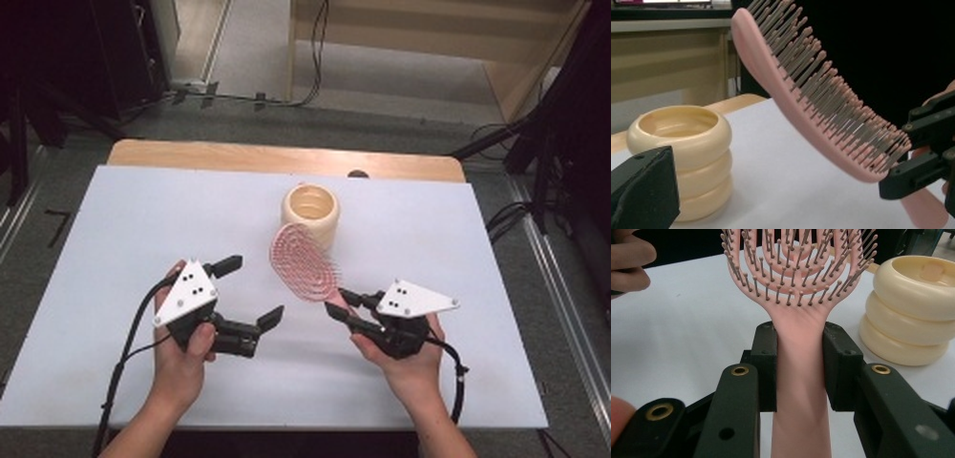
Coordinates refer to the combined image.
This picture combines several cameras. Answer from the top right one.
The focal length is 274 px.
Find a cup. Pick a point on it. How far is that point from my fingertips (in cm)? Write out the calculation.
Where the fingertips would meet: pixel (806, 155), depth ≈ 11.2 cm
Cup: pixel (685, 164), depth ≈ 25.5 cm
Forward = object depth - fingertip depth = 25.5 - 11.2 = 14.3 cm
Right of the fingertips ≈ -10.0 cm
Down from the fingertips ≈ 1.0 cm
Straight-line distance = sqrt(forward^2 + right^2 + down^2) = sqrt(14.3^2 + (-10.0)^2 + 1.0^2) = 17.5 cm
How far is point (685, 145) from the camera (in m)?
0.250
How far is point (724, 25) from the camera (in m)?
1.681
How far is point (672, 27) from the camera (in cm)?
146.9
